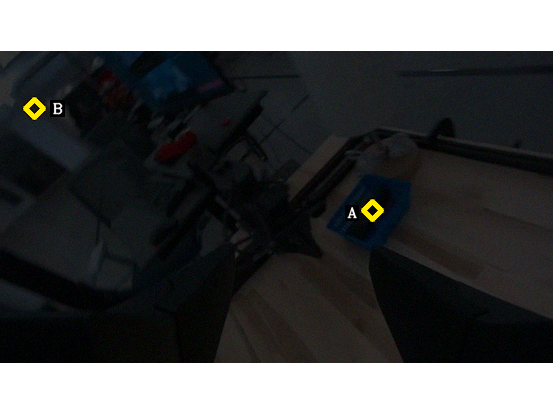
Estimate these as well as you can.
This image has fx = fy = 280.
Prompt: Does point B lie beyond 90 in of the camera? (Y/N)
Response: Y

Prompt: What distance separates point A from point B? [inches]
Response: 197.3

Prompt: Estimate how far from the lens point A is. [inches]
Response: 22.1

